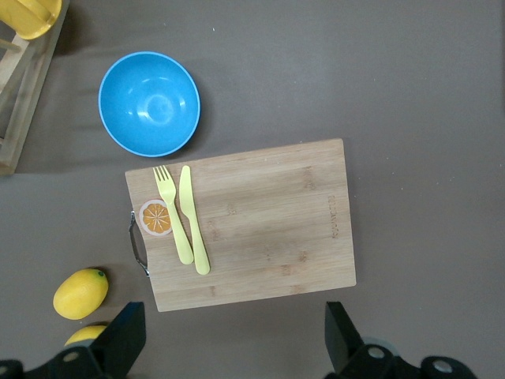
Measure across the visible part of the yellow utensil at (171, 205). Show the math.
True size ≈ 15.8 cm
Opposite edges: (160, 165), (189, 263)
Size in the image = √((189 - 160)² + (263 - 165)²) = 102 px
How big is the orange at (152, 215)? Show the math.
True size ≈ 5.5 cm
Opposite edges: (149, 201), (158, 235)
Size in the image = √((158 - 149)² + (235 - 201)²) = 35 px
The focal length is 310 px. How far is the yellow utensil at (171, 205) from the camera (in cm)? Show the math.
Depth = focal length × true size / size in the image = 310 × 15.8 / 102 = 48.0 cm
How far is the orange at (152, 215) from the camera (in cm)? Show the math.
Depth = focal length × true size / size in the image = 310 × 5.5 / 35 = 48.7 cm
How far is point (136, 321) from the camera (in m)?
0.141
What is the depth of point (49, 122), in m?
0.459
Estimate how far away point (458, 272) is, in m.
0.501
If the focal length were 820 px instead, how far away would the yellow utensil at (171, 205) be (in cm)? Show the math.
Depth = focal length × true size / size in the image = 820 × 15.8 / 102 = 127.0 cm
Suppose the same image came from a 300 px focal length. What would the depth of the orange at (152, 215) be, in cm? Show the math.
Depth = focal length × true size / size in the image = 300 × 5.5 / 35 = 47.1 cm
